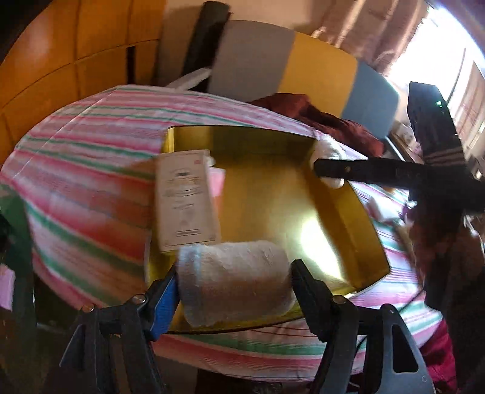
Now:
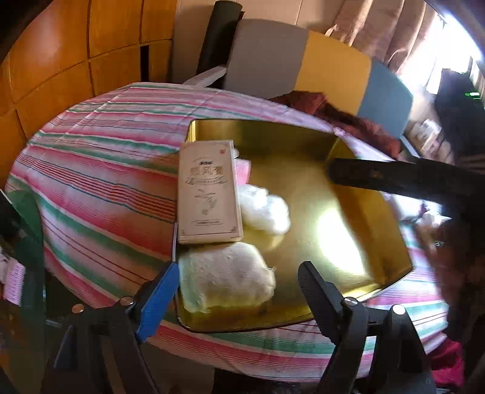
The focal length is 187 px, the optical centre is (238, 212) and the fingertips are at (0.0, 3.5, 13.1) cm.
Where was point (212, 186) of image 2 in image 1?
[188, 197]
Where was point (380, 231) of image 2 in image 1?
[356, 234]
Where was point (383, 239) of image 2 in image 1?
[359, 242]
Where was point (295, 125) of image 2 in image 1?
[274, 130]
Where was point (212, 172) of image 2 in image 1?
[187, 183]
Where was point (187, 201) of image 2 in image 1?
[165, 211]
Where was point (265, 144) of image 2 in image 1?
[244, 147]
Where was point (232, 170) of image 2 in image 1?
[207, 181]
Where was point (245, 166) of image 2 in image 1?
[220, 175]
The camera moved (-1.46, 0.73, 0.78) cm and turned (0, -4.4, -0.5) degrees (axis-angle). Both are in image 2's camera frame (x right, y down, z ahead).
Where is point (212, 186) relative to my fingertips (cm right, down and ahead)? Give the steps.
In image 1: (188, 197)
Lens distortion: too large to triangulate
Depth ≈ 15.7 cm
Right of the camera = (x − centre x) × depth / focal length = (212 − 238) × 15.7 / 187 = -2.2 cm
Down from the camera = (y − centre y) × depth / focal length = (186 − 212) × 15.7 / 187 = -2.2 cm
Offset = (right, down, depth) − fingertips = (-2.2, -2.2, 15.7) − (0.0, 3.5, 13.1) = (-2.2, -5.7, 2.6) cm
Is that point where the fingertips would close? no
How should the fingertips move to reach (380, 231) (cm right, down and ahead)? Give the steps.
In image 1: (356, 234)
Lens distortion: too large to triangulate
Depth ≈ 21.9 cm
Right of the camera ≈ 21.2 cm
Down from the camera ≈ 2.9 cm
Offset = (right, down, depth) − fingertips = (21.2, 2.9, 21.9) − (0.0, 3.5, 13.1) = (21.2, -0.6, 8.8) cm
Is that point where the fingertips would close? no
